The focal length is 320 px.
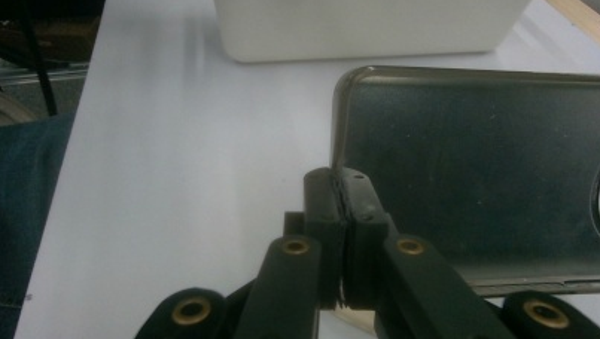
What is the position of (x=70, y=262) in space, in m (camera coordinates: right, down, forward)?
(-0.126, 0.051, 0.177)

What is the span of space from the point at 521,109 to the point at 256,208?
0.148 m

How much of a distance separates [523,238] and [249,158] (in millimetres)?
165

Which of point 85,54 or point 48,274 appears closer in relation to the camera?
point 48,274

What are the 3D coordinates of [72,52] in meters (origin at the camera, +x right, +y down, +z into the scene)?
(-0.906, -0.465, 1.290)

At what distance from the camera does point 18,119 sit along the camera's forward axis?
11.69 inches

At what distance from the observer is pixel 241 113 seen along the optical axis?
24.8 cm

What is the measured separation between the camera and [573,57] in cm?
31.5

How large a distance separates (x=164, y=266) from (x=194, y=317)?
139 millimetres

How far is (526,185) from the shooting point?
152mm

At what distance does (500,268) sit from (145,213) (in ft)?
0.652

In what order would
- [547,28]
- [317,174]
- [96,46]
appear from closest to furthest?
[317,174], [96,46], [547,28]

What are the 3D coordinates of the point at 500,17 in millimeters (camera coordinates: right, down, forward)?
(173, -131, 275)

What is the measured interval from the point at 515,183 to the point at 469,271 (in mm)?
48

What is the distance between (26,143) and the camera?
257 mm

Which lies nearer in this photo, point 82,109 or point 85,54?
point 82,109

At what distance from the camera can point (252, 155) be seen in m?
0.226

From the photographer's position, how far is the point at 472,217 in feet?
0.496

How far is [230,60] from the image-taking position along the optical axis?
284 millimetres

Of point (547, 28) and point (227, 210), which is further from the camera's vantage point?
point (547, 28)

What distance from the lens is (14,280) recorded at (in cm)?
20.7

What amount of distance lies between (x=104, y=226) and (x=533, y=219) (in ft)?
0.765

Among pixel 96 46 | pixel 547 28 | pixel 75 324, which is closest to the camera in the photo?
pixel 75 324
